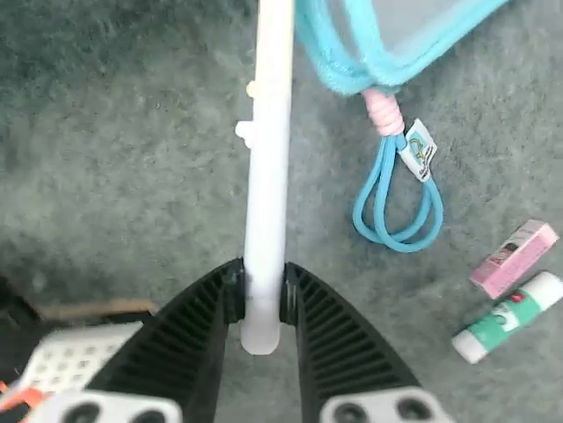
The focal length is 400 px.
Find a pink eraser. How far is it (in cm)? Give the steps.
Position in the image: (534, 238)
Endpoints: (482, 287), (547, 224)
Size in pixels = √((547 - 482)² + (287 - 224)²) = 91 px
Physical size ≈ 5.9 cm
Distance from the camera = focal length × physical size / size in pixels = 400 × 5.9 / 91 = 25.9 cm
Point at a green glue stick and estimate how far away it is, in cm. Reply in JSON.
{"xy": [473, 343], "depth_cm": 26.4}
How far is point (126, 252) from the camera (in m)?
0.230
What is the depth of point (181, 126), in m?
0.223
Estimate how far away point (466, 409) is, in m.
0.292
